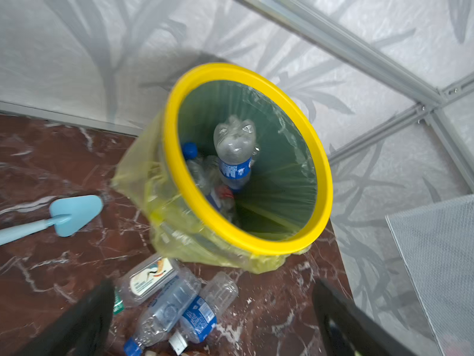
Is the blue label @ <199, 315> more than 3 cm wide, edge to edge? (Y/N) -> Y
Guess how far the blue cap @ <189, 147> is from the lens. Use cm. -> 42.1 cm
